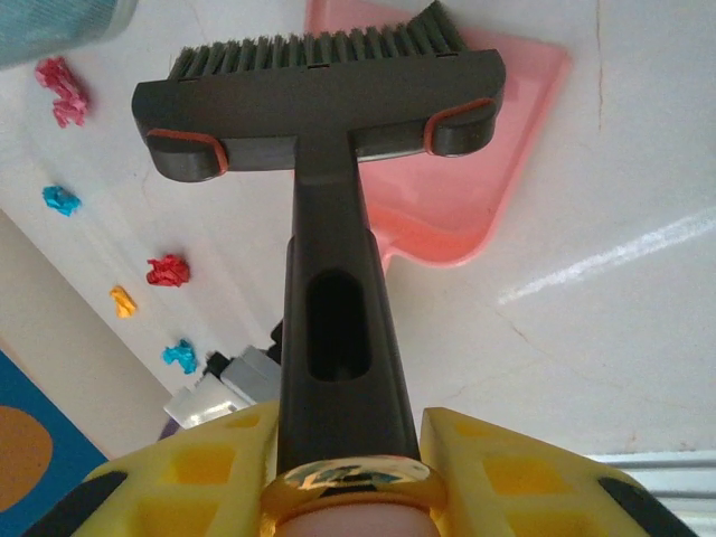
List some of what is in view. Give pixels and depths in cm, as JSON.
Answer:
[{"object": "dark grey plastic hand brush", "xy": [319, 106], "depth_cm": 15.1}]

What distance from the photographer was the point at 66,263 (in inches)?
27.65

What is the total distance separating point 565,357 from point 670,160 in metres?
0.14

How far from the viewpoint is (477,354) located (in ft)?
1.10

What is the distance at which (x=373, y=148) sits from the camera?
15.1 centimetres

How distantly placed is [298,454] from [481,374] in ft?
0.98

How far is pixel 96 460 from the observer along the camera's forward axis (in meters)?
0.73

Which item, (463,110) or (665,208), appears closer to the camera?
(463,110)

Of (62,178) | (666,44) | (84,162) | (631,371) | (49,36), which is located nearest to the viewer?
(666,44)

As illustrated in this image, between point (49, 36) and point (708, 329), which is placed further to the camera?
point (49, 36)

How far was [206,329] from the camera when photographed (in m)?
0.56

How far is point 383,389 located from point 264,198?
0.31m

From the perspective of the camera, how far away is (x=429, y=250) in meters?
0.30

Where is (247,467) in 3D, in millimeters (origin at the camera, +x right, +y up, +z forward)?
(-17, -31, 69)

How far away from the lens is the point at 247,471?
68mm

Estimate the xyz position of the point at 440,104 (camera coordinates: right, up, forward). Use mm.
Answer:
(29, 57, 152)

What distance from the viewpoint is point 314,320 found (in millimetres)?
93

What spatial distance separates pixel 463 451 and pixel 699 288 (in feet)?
0.73
